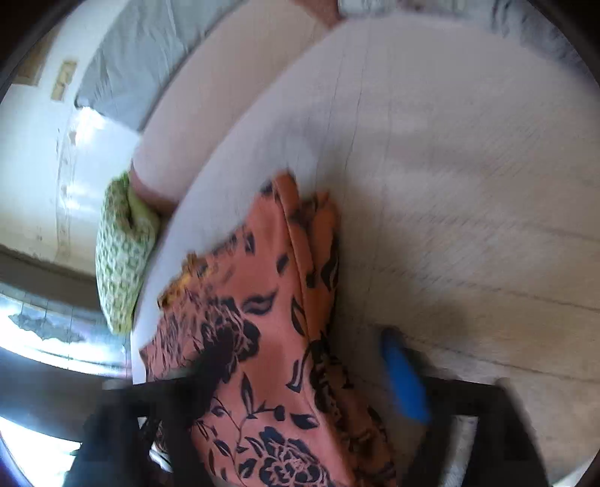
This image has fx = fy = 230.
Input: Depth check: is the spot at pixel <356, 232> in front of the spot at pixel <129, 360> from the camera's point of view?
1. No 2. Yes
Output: 2
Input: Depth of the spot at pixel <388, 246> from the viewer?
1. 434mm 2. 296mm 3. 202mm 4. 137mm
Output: 4
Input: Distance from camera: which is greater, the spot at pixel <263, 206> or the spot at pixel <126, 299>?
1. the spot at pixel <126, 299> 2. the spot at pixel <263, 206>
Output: 1
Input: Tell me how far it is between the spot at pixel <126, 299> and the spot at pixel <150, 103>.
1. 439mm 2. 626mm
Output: 2
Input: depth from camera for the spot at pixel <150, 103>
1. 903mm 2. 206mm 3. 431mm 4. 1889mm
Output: 3
